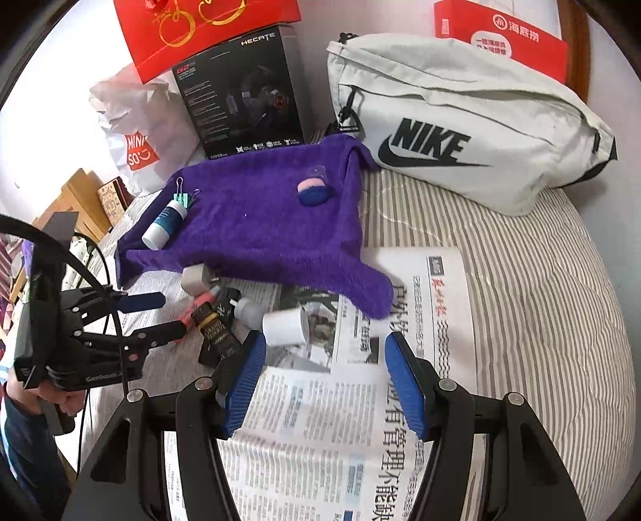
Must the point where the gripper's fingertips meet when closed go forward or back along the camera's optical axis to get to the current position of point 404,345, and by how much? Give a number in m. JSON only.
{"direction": "back", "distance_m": 0.031}

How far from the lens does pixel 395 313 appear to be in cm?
19.7

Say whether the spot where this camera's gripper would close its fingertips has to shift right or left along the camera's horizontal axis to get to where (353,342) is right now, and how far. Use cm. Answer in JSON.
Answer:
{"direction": "right", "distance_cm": 2.1}

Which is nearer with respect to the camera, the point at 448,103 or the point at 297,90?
the point at 448,103

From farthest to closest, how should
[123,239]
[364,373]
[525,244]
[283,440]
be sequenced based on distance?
[123,239], [525,244], [364,373], [283,440]

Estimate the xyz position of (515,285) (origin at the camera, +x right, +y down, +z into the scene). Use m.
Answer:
(0.187, 0.013, 0.190)

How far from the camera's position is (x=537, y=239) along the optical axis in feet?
0.717

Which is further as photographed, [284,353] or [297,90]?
[297,90]

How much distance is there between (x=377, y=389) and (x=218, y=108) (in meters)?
0.471

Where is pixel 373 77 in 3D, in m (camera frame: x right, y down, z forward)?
(0.060, -0.242, 0.233)

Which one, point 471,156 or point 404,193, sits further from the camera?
point 404,193

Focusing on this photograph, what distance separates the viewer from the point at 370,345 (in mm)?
186

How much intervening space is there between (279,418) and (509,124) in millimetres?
347

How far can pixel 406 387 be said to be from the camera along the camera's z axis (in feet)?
0.271

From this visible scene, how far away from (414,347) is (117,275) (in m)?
0.379

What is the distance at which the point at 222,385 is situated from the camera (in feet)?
0.238

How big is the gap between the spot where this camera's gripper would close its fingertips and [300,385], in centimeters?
7.3

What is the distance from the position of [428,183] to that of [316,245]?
0.584 ft

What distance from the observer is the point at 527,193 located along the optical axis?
0.203 m

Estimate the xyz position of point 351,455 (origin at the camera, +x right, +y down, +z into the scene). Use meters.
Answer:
(0.018, 0.123, 0.133)

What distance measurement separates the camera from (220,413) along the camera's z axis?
2.49 inches

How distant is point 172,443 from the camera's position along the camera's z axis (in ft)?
0.481

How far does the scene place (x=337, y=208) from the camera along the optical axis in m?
0.279

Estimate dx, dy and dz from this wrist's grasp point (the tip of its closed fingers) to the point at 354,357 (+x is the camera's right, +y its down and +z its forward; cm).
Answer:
(2.1, 3.0, 5.4)

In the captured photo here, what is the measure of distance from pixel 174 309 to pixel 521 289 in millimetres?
367

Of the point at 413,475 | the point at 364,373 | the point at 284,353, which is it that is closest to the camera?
the point at 413,475

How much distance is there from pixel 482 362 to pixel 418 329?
2.45 inches
